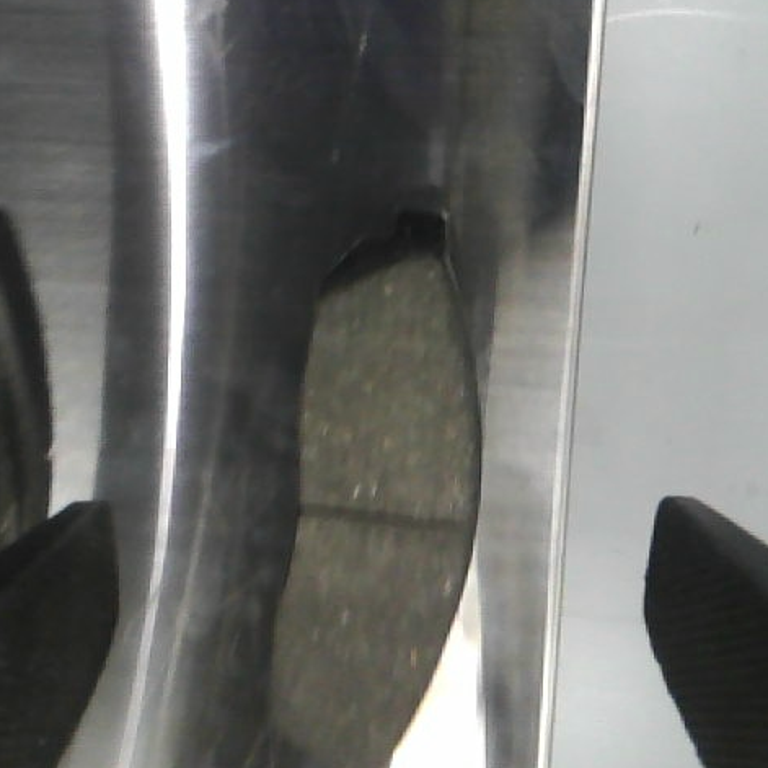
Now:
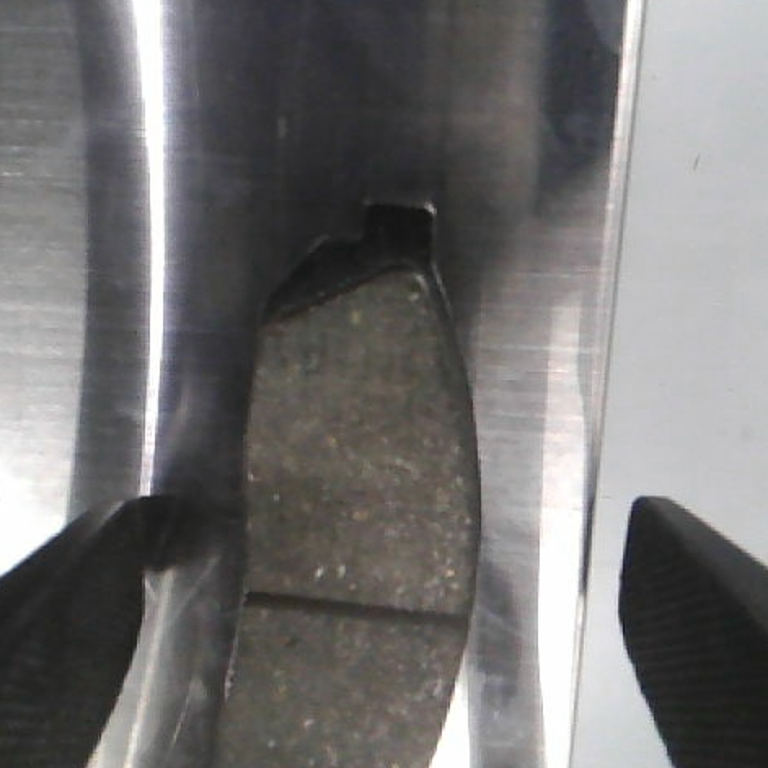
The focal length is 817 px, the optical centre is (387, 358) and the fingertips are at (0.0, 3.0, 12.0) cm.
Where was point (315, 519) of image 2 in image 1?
[354, 448]
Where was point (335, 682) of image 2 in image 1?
[367, 581]
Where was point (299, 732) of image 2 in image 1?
[337, 627]
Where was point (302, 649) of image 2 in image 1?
[342, 554]
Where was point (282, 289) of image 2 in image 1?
[334, 273]
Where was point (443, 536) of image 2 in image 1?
[451, 461]
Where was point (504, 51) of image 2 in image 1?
[498, 100]
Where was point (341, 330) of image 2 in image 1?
[377, 300]
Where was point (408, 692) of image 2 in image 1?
[424, 589]
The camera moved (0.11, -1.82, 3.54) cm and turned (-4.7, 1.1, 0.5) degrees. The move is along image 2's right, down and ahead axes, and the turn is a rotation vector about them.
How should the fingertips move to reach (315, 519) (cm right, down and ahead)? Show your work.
Same point in image 1: (354, 448)
Lens distortion: small
Corrected for the turn = (354, 448) rotated by (4.7, -1.1, -0.5) degrees = (339, 381)
Disparity in y = 381 - 519 = -138 px
Pixels from centre = 381 - 358 = 23 px
Depth = (focal length × move down - pixels from centre × move ahead) / disparity = (817 × (-1.82) - 23 × 3.54) / (-138) = (-1486.94 - 81.42) / (-138) = -1568.36 / (-138) = 11.4 cm
Right of the camera = (x - centre x) × depth / focal length = (315 - 387) × 11.4 / 817 = -1.0 cm
Down from the camera = (y - centre y) × depth / focal length = (519 - 358) × 11.4 / 817 = 2.2 cm
Offset = (right, down, depth) - fingertips = (-1.0, 2.2, 11.4) - (0.0, 3.0, 12.0) = (-1.0, -0.8, -0.6) cm
Between the fingers? yes
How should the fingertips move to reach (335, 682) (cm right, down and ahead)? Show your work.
Same point in image 1: (367, 581)
Lens distortion: small
Corrected for the turn = (367, 581) rotated by (4.7, -1.1, -0.5) degrees = (353, 511)
Disparity in y = 511 - 682 = -171 px
Pixels from centre = 511 - 358 = 153 px
Depth = (focal length × move down - pixels from centre × move ahead) / disparity = (817 × (-1.82) - 153 × 3.54) / (-171) = (-1486.94 - 541.62) / (-171) = -2028.56 / (-171) = 11.9 cm
Right of the camera = (x - centre x) × depth / focal length = (335 - 387) × 11.9 / 817 = -0.8 cm
Down from the camera = (y - centre y) × depth / focal length = (682 - 358) × 11.9 / 817 = 4.7 cm
Offset = (right, down, depth) - fingertips = (-0.8, 4.7, 11.9) - (0.0, 3.0, 12.0) = (-0.8, 1.7, -0.1) cm
Between the fingers? maybe
